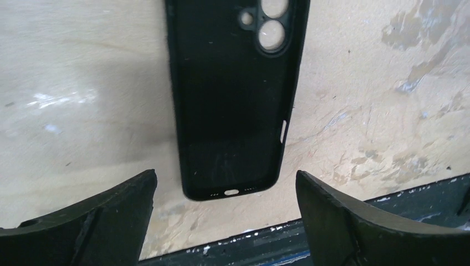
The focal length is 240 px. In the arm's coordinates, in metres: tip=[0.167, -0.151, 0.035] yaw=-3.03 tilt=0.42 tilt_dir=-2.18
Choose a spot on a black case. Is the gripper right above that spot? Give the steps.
Black case: at (234, 77)
Spot straight below the gripper: (217, 152)
Offset right in the image ≈ 0.012 m
Offset up in the image ≈ 0.053 m
Image right, in the arm's axes = (cos(yaw), sin(yaw)) = (cos(-3.03), sin(-3.03)) = (-0.994, -0.111)
Image up, in the arm's axes = (-sin(yaw), cos(yaw)) = (0.111, -0.994)
Move = offset right * image right + offset up * image up = 0.012 * (-0.994, -0.111) + 0.053 * (0.111, -0.994) = (-0.006, -0.054) m
Target = tip + move = (0.167, -0.151) + (-0.006, -0.054) = (0.161, -0.205) m
Length of the move = sqrt((-0.006)^2 + (-0.054)^2) = 0.054 m
Lined up (within 0.02 m)? 0.054 >= 0.02, so no
